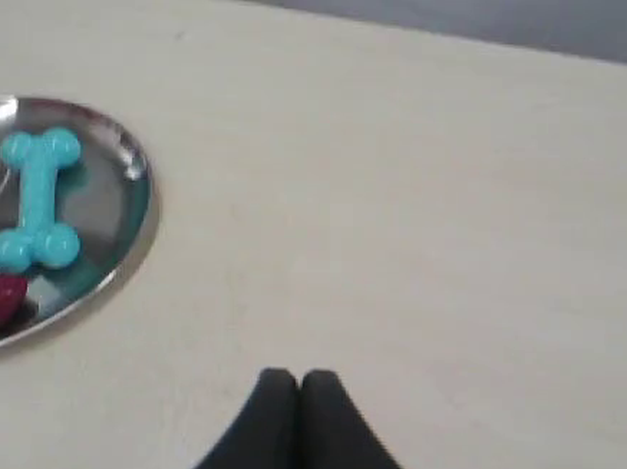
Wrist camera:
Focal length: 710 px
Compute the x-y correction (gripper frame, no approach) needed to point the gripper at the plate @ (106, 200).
It's 130 millimetres left and 83 millimetres down.

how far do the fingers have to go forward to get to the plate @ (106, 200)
Roughly 415 millimetres ahead of the tips.

